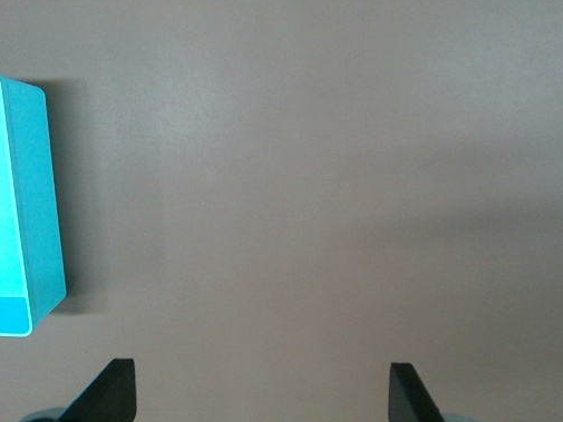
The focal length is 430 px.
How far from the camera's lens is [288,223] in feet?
1.965

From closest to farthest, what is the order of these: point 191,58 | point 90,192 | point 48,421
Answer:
point 48,421, point 191,58, point 90,192

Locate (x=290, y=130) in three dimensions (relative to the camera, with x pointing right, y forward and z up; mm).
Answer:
(12, 575, 106)

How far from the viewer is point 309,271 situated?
0.610 meters

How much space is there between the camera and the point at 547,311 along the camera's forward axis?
1.972ft

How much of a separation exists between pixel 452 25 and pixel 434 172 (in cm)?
18.4

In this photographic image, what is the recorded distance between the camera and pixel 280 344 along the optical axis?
0.634 metres

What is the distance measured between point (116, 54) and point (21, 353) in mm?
472

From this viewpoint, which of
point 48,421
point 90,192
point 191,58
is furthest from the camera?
point 90,192

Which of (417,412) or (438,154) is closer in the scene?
(417,412)

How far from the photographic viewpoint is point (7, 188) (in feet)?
2.018

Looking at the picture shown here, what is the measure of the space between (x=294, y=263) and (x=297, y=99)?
0.223 metres

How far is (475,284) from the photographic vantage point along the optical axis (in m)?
0.600

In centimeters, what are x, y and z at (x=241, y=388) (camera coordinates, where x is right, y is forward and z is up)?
(-6.1, 65.1, -27.1)

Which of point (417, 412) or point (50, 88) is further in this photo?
point (50, 88)

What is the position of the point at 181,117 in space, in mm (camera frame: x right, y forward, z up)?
(-133, 581, 124)

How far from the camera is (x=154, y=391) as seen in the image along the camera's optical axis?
66.1 cm

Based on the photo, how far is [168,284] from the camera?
0.626 metres

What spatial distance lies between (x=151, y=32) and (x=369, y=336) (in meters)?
0.512

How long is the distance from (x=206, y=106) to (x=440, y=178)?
0.326 meters

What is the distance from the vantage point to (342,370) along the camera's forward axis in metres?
0.636

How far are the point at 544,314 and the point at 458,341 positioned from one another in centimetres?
12.6

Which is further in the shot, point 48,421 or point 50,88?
point 50,88
